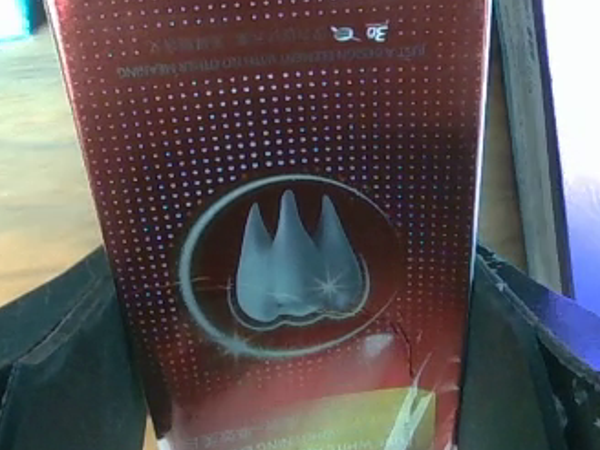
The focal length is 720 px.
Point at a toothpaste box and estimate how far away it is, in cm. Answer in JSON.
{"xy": [275, 64], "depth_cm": 9.0}
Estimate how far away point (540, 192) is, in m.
0.157
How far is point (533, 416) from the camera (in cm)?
6.9
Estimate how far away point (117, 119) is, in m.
0.092
